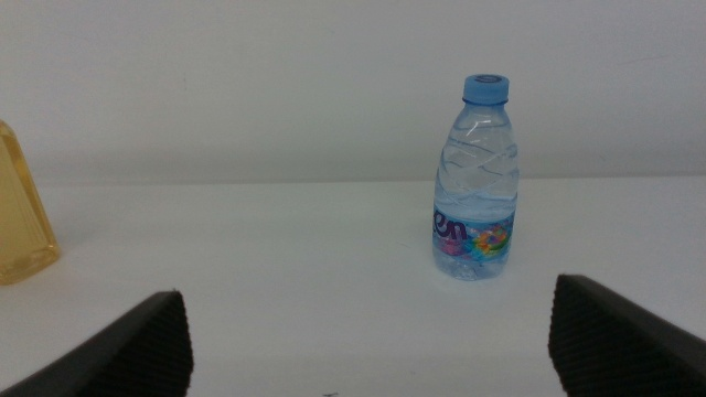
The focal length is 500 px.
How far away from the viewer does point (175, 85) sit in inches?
23.81

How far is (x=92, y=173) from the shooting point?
2.143 ft

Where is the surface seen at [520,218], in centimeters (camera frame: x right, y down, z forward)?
(18.2, 1.9, 51.9)

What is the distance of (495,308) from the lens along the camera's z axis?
397mm

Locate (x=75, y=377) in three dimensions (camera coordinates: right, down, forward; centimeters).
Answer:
(-4.6, 3.0, 8.6)

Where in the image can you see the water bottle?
(475, 181)

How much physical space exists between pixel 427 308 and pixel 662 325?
31.1 centimetres

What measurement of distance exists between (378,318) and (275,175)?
32.4cm

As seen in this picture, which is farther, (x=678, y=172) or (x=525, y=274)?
(x=678, y=172)

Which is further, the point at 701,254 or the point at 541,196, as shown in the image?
the point at 541,196

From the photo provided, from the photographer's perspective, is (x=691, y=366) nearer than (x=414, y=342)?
Yes

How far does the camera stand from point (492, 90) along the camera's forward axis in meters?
0.356

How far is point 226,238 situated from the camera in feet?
1.644

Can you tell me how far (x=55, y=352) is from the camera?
0.366m

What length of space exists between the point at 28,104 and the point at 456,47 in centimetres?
52.0

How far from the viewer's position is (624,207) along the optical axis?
0.534m

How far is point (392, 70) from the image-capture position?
1.969 ft

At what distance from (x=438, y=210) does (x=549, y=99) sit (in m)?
0.307
